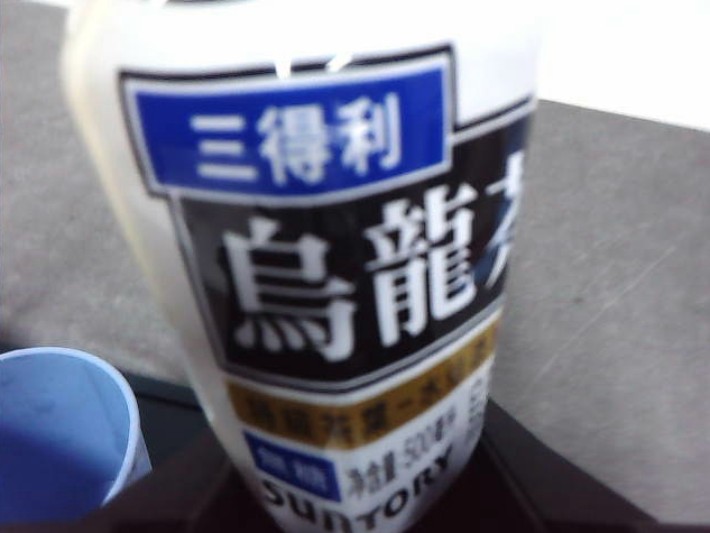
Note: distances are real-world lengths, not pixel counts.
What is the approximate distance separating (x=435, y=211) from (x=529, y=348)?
314mm

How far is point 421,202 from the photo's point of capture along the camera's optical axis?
61 mm

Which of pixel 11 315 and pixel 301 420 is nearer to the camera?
pixel 301 420

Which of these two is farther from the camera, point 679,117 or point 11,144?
point 679,117

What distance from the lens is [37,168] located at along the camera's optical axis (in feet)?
1.393

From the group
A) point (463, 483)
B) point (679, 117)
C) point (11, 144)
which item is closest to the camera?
point (463, 483)

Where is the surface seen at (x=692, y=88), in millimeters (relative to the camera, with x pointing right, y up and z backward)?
(350, 185, -519)

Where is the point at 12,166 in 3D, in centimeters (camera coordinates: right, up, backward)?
(-28.2, 8.3, -42.4)

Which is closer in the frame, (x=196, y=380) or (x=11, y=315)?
(x=196, y=380)

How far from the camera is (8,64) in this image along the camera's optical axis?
0.523 meters

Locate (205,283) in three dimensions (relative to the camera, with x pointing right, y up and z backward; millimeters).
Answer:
(-19, -2, -63)

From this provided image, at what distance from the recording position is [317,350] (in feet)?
0.207

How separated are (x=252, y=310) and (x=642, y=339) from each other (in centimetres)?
37.3

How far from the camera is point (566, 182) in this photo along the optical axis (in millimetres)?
478

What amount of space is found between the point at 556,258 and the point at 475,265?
1.216 feet

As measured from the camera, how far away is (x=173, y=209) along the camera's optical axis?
2.38 inches

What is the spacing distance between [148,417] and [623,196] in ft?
1.434

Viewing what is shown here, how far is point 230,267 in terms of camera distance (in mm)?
61

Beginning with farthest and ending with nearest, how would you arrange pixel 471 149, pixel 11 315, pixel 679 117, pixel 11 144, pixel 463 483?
1. pixel 679 117
2. pixel 11 144
3. pixel 11 315
4. pixel 463 483
5. pixel 471 149

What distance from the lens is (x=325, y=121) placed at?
5.5 centimetres

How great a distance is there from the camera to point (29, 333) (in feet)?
1.060

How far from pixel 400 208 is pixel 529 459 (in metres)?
0.048

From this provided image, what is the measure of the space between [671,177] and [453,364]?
53.1 centimetres
